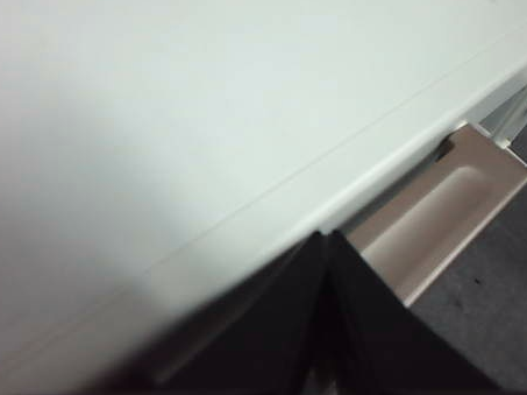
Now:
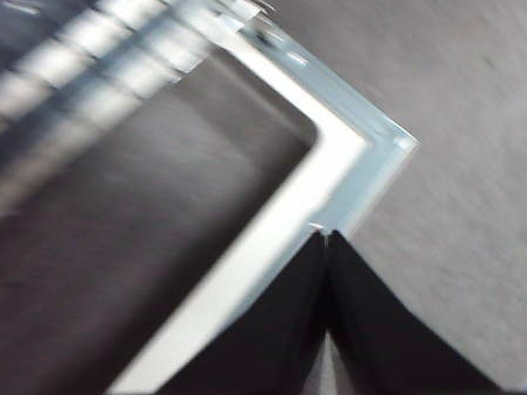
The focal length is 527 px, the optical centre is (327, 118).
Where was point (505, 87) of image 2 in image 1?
out of view
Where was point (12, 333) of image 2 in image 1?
out of view
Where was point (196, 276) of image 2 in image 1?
out of view
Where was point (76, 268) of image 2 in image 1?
out of view
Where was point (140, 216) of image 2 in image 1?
out of view
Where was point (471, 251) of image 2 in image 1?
out of view
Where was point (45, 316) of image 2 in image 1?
out of view
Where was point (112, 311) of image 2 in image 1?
out of view
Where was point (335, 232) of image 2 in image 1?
on the gripper
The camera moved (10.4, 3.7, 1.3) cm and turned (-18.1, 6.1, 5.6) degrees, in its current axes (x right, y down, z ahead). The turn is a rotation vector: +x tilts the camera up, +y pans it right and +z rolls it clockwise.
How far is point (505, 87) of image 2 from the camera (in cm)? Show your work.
In image 1: out of view, so can't triangulate
Estimated depth ≈ 41.3 cm
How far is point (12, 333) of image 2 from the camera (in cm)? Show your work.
In image 1: out of view, so can't triangulate
Estimated depth ≈ 26.1 cm
